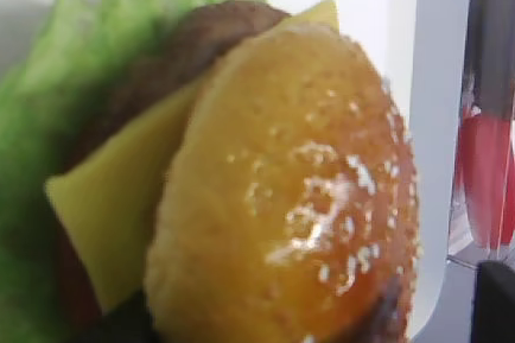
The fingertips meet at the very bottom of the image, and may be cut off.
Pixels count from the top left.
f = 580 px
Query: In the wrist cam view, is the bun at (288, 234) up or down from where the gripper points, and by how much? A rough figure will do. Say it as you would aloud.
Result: Three centimetres up.
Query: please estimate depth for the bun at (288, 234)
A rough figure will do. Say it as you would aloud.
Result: Nine centimetres.
